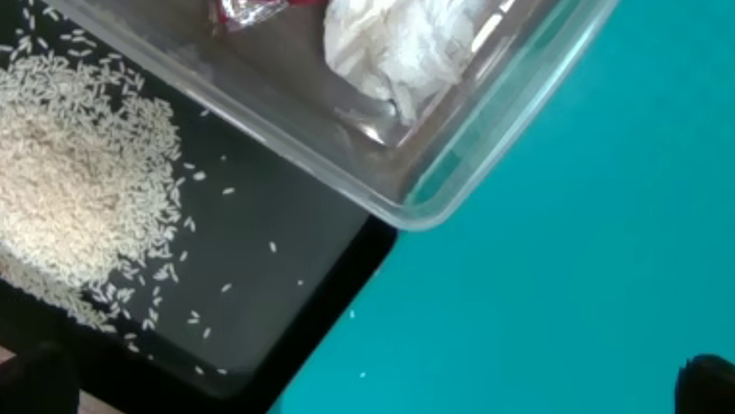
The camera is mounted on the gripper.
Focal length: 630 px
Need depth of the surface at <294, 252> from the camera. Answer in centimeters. 38.2 cm
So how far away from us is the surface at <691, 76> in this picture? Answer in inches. 14.2 in
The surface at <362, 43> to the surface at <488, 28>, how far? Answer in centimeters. 7.6 cm
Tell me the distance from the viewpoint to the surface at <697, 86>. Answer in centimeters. 36.2 cm
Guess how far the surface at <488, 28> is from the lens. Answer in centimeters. 33.9 cm
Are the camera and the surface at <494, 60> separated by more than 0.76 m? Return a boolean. false
